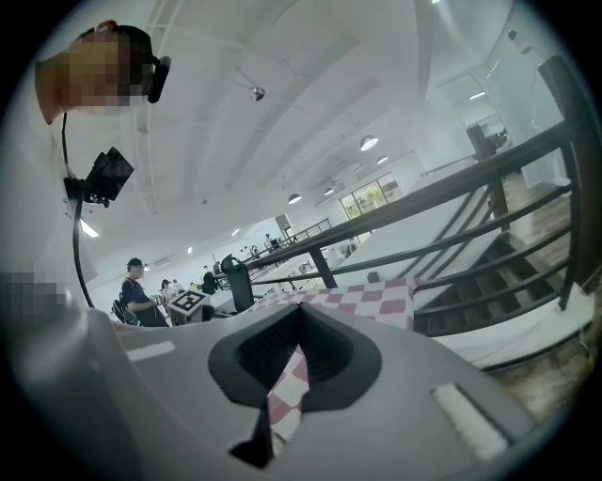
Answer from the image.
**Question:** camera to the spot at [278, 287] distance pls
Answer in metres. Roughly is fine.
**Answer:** Roughly 4.56 metres

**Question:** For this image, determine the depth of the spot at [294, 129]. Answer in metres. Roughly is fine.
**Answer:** Roughly 3.52 metres

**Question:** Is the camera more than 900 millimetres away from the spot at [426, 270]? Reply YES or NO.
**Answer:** YES

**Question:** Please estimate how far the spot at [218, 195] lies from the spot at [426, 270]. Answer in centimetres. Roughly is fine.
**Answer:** Roughly 619 centimetres

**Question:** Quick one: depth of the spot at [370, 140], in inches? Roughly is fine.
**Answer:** Roughly 126 inches

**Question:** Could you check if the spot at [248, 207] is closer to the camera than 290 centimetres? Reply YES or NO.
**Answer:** NO

